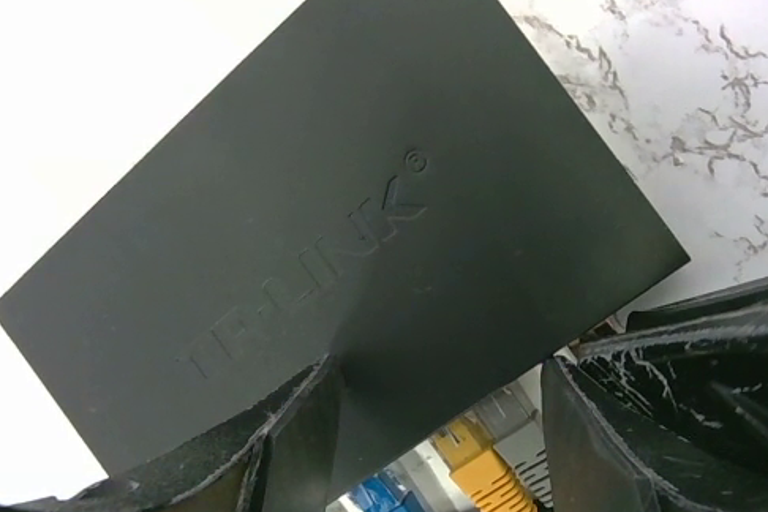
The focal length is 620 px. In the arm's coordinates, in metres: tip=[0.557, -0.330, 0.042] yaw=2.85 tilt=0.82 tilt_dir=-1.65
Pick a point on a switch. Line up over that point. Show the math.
Switch: pixel (357, 207)
Spot straight below the gripper: (438, 365)
Offset right in the image ≈ -0.019 m
Offset up in the image ≈ 0.038 m
Image right, in the arm's axes = (cos(yaw), sin(yaw)) = (cos(2.85), sin(2.85)) = (-0.958, 0.287)
Image up, in the arm's axes = (-sin(yaw), cos(yaw)) = (-0.287, -0.958)
Move = offset right × image right + offset up × image up = -0.019 × (-0.958, 0.287) + 0.038 × (-0.287, -0.958) = (0.007, -0.042) m
Target = tip + move = (0.557, -0.330) + (0.007, -0.042) = (0.564, -0.372) m
Length of the move = √(0.007² + (-0.042)²) = 0.043 m
Lined up before the move (within 0.02 m)? 0.043 ≥ 0.02, so no
